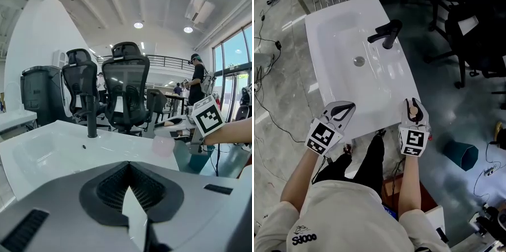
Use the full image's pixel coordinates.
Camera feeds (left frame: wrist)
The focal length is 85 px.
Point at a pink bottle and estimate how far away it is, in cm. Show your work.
Pixel: (163, 144)
Opposite edges: (151, 144), (174, 148)
Span in the image = √((174 − 151)² + (148 − 144)²) = 23 px
True span ≈ 7.3 cm
Distance = focal length × true span / span in the image = 85 × 7.3 / 23 = 27.0 cm
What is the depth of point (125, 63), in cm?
69.2
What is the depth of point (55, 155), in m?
0.24
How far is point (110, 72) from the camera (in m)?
0.79
